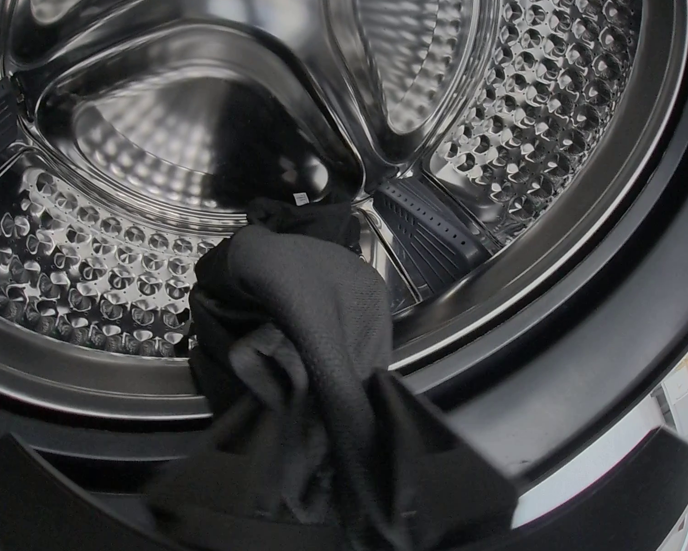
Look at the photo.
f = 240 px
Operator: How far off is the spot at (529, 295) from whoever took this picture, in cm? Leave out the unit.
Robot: 9.8
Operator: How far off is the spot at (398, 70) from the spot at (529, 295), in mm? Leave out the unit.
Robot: 241
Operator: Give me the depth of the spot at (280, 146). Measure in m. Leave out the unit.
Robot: 0.213
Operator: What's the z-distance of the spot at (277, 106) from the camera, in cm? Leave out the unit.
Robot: 17.8
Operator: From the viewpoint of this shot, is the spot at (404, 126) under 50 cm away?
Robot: Yep.
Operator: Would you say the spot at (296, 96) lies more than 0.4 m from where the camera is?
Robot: Nope.
